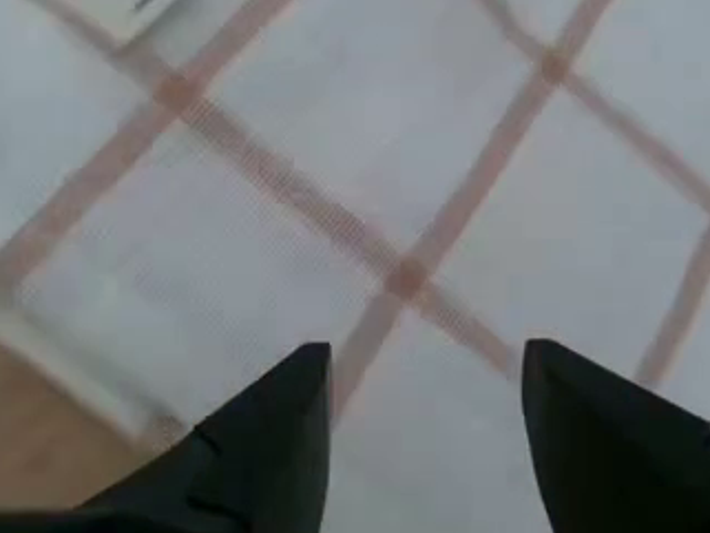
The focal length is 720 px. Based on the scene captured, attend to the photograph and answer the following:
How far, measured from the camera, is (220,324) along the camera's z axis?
0.142 metres

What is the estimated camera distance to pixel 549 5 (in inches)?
7.18

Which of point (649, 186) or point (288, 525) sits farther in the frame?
point (649, 186)

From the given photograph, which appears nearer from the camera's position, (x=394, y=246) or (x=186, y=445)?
(x=186, y=445)

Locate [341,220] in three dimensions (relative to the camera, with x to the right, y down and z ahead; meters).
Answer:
(-0.003, -0.010, 0.154)

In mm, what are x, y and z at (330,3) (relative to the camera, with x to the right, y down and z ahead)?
(-5, -61, 164)

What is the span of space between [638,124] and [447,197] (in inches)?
2.36

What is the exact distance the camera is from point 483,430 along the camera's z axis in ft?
0.503

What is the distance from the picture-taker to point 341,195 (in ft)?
0.509

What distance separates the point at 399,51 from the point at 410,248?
0.155 ft

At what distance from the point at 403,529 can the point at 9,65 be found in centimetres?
12.1

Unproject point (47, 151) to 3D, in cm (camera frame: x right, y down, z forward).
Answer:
(-6.0, -2.2, 14.0)

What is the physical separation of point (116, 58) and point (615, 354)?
129mm

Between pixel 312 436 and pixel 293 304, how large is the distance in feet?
0.211

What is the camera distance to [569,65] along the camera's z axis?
18.0cm

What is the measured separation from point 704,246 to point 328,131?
0.334 feet

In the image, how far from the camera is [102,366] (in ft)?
0.442

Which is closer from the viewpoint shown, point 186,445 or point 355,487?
point 186,445

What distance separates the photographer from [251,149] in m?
0.151

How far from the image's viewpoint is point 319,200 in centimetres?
15.4

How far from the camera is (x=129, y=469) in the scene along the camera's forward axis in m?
0.131
